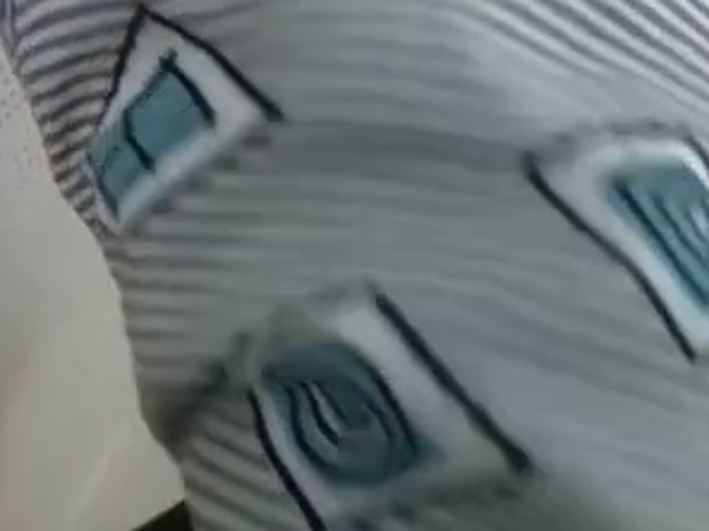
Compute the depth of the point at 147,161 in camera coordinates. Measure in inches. It's roughly 2.7 inches from the lens.
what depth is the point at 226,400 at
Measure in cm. 6.3 centimetres or so.
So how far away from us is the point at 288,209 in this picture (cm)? Estimated at 6.3 centimetres.
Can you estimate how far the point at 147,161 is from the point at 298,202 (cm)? ~1.4 centimetres
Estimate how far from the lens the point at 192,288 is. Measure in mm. It's roughly 65 millimetres from the lens.
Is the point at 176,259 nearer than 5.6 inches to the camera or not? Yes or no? yes
